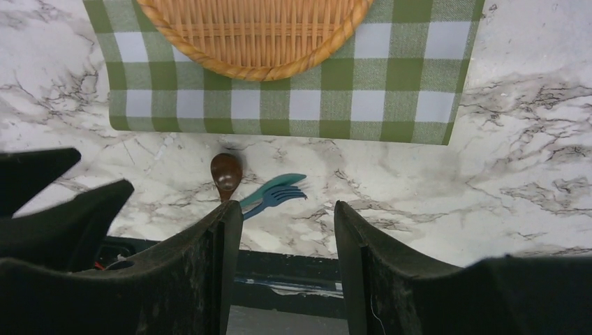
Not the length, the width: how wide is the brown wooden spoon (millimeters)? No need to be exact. 31 mm
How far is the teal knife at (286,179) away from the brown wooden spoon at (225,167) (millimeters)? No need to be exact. 62 mm
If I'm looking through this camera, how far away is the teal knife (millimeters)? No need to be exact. 309 mm
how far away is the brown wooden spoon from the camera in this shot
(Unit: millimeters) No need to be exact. 292 mm
